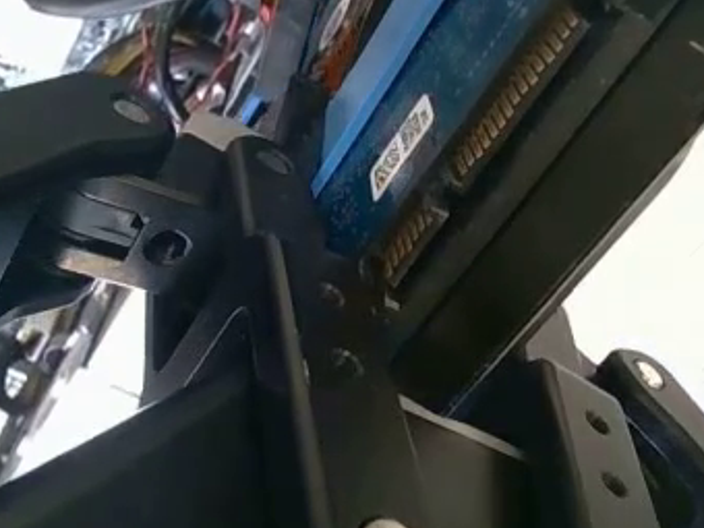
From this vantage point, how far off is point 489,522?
About 3.4 in.
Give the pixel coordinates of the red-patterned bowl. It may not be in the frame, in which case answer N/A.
N/A
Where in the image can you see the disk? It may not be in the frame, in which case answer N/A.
446,90
